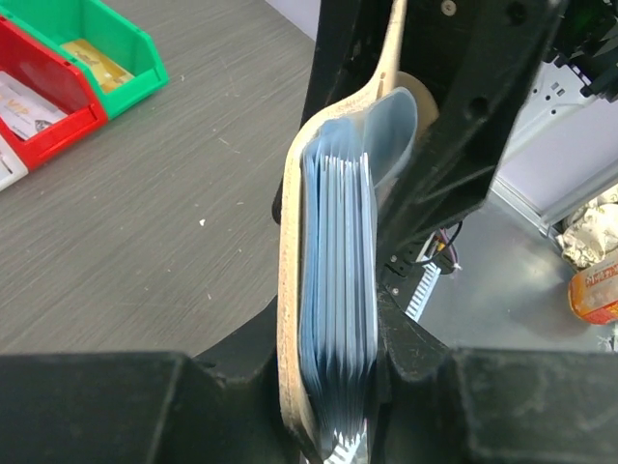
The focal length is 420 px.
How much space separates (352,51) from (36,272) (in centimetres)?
44.3

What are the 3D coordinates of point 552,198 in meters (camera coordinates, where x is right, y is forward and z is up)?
(0.518, 0.846, 0.071)

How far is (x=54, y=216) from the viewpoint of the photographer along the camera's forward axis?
1.657 feet

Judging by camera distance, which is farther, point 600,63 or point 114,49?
point 114,49

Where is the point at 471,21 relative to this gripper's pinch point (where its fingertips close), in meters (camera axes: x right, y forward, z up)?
(0.054, 0.007, 0.100)

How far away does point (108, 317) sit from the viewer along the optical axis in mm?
470

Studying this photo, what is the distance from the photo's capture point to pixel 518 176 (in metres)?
0.856

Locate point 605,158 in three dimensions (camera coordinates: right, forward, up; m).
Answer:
(0.561, 0.743, 0.140)

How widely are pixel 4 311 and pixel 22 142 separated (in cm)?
18.5

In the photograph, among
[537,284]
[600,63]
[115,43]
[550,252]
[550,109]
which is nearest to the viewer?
[600,63]

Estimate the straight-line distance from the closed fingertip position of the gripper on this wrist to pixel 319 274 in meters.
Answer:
0.068

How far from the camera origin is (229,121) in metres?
0.684

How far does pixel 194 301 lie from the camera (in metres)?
0.513

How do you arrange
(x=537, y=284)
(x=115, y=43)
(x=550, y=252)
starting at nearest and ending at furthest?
(x=115, y=43) → (x=537, y=284) → (x=550, y=252)

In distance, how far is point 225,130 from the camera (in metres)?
0.670

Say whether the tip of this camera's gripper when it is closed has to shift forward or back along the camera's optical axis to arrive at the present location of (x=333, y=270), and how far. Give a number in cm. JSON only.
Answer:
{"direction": "back", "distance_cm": 6.6}

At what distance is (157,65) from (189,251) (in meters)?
0.284

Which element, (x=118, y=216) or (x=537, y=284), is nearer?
(x=118, y=216)

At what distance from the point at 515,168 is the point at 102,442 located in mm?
946

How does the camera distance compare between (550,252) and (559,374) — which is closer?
(559,374)

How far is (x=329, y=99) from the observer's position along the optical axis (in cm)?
18.2

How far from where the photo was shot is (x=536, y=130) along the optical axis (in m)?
0.499

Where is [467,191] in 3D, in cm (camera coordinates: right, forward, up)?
(7.7, 19.7, 1.9)

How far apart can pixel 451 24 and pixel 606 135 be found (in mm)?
745

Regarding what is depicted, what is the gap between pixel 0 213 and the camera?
19.08 inches

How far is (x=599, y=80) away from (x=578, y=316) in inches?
19.52

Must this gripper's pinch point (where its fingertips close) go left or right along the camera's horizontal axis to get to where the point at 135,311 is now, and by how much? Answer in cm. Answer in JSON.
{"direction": "left", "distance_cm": 20.3}
